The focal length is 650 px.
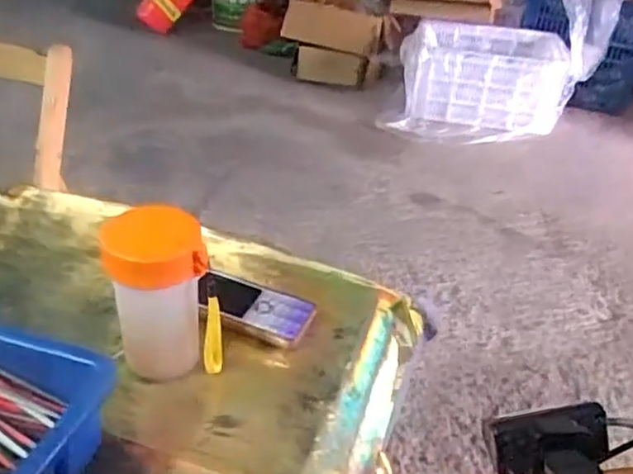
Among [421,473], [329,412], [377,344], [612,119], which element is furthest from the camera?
[612,119]

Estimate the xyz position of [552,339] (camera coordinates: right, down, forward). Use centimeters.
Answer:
(50.6, 22.1, 138.8)

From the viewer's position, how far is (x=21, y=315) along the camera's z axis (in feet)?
1.890

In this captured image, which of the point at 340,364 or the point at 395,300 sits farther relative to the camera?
the point at 395,300

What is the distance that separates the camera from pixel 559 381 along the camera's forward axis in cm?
132.7

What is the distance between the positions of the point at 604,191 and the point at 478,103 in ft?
1.652

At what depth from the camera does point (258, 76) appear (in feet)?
8.531

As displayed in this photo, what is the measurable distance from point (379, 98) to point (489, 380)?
4.684 feet

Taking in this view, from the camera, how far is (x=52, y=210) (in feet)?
2.311

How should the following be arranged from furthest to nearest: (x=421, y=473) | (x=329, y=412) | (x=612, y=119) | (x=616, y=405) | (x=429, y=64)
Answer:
(x=612, y=119) → (x=429, y=64) → (x=616, y=405) → (x=421, y=473) → (x=329, y=412)

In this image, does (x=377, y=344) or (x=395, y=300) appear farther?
(x=395, y=300)

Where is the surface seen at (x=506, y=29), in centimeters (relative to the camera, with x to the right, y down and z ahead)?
(70.3, -77.1, 239.7)

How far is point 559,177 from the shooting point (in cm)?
206.8

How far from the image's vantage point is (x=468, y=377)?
1.293 meters

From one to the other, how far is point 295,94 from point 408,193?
0.791 metres

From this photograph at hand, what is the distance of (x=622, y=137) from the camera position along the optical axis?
90.69 inches

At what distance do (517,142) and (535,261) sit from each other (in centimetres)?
70.7

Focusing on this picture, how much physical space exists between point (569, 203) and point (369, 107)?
2.724ft

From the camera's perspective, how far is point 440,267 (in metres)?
1.595

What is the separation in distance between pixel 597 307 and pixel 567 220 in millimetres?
406

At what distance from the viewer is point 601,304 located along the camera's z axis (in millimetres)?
1500

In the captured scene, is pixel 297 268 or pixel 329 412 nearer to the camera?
pixel 329 412

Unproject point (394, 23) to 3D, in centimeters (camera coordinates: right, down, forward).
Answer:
(28.4, -77.6, 234.8)
